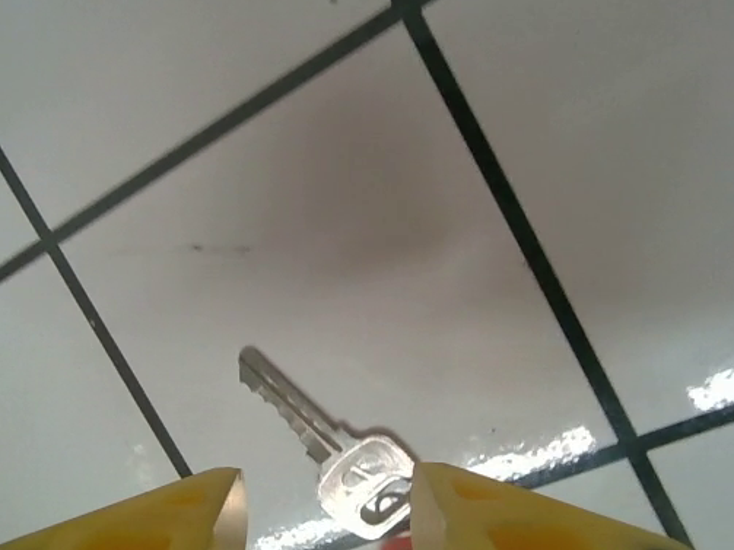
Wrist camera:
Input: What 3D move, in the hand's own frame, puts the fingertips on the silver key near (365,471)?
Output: right by 0.4 inches, then down by 1.1 inches, then forward by 1.3 inches
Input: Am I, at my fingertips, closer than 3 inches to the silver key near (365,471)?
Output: yep
